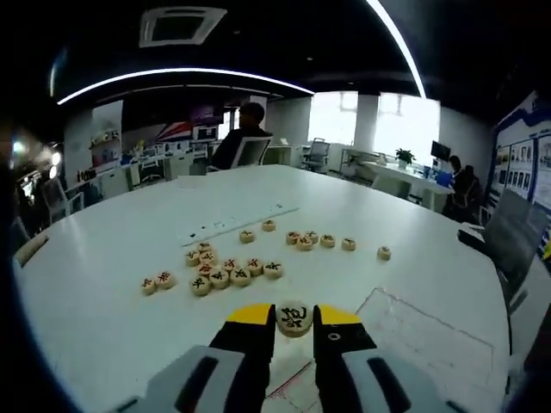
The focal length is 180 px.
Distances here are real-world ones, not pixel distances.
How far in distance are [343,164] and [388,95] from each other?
2.364m

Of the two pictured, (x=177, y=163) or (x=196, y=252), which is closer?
(x=196, y=252)

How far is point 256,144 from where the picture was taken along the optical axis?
156.4cm

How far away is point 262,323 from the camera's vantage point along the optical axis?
84mm

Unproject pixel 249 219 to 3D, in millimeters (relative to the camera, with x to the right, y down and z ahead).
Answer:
(-85, -6, 391)

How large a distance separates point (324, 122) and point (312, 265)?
550.1 cm

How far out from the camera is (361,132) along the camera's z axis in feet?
13.515

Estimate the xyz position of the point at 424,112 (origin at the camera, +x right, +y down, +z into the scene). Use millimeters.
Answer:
(3219, -2613, 2793)

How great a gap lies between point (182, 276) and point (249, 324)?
19.2cm

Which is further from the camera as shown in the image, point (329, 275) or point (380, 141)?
point (380, 141)

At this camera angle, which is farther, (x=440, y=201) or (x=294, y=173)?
(x=440, y=201)

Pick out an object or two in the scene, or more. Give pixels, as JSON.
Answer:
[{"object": "large white oval table", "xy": [103, 285]}]

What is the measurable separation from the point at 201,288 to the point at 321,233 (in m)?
0.244

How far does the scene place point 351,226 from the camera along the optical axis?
390 millimetres

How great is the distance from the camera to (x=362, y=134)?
4.118 meters

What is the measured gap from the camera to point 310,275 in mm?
246

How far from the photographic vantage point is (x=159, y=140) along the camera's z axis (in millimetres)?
3879

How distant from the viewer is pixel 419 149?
320.2 centimetres
